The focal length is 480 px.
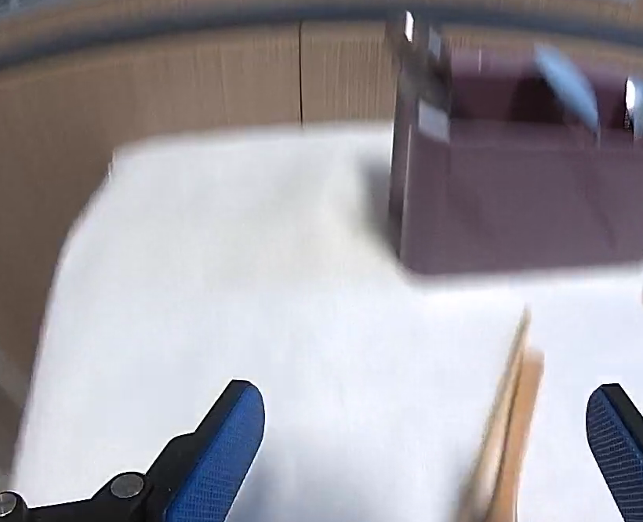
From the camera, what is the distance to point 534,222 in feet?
0.800

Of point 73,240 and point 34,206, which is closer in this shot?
point 73,240

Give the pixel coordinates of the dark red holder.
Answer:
(539, 194)

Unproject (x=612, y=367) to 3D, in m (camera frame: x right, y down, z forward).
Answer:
(0.159, 0.061, 0.228)

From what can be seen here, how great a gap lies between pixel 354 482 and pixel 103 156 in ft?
1.224

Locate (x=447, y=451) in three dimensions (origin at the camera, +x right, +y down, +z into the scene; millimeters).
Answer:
(56, 89, 207)

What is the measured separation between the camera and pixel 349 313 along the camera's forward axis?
0.880 feet

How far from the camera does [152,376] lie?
244 mm

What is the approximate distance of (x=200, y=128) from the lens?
41.3 cm

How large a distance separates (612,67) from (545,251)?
251mm

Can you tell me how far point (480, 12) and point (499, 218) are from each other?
0.216 meters

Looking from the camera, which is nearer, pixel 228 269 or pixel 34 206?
pixel 228 269

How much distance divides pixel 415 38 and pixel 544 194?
0.111 metres

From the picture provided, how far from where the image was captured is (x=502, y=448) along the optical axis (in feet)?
0.671

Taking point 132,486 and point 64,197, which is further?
point 64,197

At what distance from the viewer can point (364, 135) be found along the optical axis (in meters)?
0.401

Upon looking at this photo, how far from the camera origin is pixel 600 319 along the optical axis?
252mm

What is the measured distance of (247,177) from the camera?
1.196 feet
